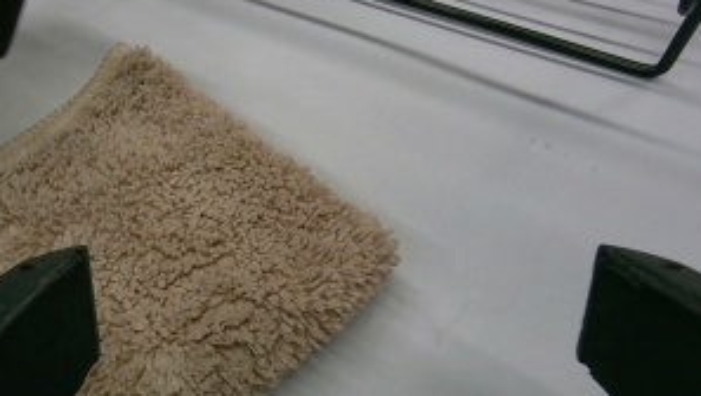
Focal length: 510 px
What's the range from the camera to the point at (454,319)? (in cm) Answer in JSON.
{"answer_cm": 13.8}

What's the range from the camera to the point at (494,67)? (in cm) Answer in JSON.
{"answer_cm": 19.6}

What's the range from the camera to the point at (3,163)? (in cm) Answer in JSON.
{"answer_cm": 16.1}

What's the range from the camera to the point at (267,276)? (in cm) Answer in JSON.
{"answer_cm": 12.9}

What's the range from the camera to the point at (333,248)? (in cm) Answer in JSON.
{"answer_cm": 13.3}

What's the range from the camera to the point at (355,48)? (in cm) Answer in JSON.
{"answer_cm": 20.7}

